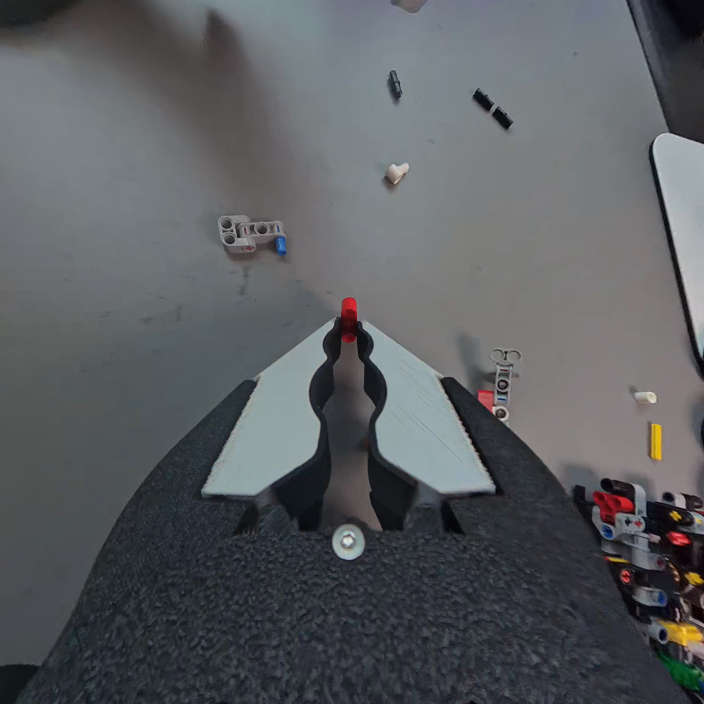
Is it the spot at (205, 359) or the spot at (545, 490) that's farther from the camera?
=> spot at (205, 359)
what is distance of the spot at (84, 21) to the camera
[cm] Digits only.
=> 14.9
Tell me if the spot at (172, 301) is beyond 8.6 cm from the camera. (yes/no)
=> Yes.
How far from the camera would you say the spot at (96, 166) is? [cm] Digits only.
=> 13.8
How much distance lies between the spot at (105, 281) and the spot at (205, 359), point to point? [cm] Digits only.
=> 5.5
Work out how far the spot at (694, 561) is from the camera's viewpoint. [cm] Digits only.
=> 13.5
